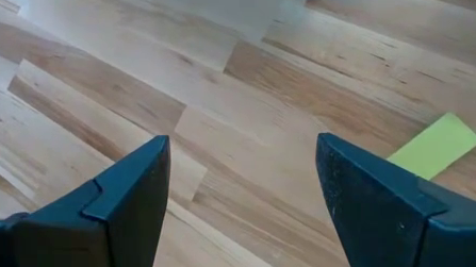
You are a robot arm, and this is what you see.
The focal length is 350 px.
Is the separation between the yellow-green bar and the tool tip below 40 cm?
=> yes
